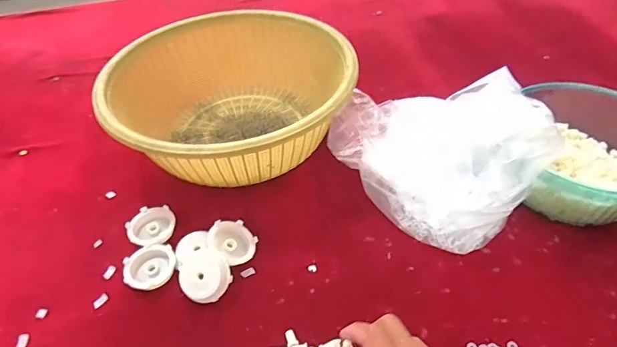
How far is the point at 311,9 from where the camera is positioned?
37.77 inches

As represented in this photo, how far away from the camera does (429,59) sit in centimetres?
78.4

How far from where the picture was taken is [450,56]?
82.7 cm

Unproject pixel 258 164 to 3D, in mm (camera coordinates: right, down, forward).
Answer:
(-63, -11, 516)

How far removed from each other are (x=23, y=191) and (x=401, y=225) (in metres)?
0.55

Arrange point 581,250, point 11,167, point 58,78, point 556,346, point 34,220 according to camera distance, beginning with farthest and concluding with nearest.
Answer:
point 58,78 → point 11,167 → point 34,220 → point 581,250 → point 556,346

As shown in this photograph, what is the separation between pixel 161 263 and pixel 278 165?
18.8cm

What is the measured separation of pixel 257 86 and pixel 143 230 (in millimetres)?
342

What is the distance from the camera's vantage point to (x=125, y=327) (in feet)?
1.46

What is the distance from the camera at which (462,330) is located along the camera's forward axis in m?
0.42

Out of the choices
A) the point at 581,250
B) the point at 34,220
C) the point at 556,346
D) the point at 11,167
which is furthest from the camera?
the point at 11,167

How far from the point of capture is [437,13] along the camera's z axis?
911mm

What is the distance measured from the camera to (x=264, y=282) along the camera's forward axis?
0.47 meters

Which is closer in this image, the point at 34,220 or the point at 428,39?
the point at 34,220

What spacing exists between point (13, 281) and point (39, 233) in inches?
2.86

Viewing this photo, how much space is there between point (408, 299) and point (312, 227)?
146mm

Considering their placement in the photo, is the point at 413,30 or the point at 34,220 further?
the point at 413,30

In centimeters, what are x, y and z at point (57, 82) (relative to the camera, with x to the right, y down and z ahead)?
(-49.0, -17.8, 79.2)

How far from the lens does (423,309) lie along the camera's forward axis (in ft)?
1.45

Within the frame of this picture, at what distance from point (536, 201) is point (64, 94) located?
2.649 ft

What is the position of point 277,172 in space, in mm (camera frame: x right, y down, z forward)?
(-42, -1, 553)

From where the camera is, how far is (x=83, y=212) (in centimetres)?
56.4
